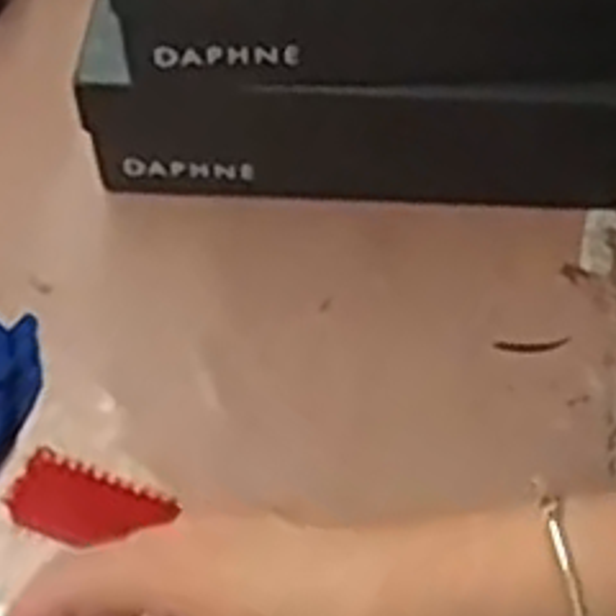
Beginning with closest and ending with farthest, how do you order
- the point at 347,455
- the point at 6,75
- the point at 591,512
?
the point at 591,512, the point at 347,455, the point at 6,75

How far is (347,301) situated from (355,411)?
2.42 inches

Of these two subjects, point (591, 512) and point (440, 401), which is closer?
point (591, 512)

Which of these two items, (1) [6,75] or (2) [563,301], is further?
(1) [6,75]

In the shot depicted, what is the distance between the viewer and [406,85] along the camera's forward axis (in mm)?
747

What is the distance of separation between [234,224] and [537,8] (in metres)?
0.209

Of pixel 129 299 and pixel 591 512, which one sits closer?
pixel 591 512

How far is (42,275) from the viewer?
2.625ft

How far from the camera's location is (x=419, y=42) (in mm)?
723

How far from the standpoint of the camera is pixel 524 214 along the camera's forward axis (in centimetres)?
81.0

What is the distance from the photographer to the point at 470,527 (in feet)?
1.314

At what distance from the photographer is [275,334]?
777mm

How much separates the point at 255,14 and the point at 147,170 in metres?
0.140

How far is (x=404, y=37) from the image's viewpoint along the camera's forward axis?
71.9 centimetres

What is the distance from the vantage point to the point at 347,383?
0.764m

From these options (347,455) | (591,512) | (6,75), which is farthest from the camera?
(6,75)

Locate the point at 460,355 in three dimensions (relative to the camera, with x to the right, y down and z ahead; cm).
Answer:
(8.1, 2.5, 77.1)

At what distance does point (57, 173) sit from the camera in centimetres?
82.7

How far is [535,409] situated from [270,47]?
232 mm

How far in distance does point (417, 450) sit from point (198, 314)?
5.43 inches

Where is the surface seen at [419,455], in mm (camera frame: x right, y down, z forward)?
(58, 75, 748)

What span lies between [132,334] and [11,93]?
192 mm

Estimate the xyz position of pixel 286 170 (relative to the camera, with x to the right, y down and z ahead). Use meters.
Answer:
(-0.013, -0.079, 0.828)
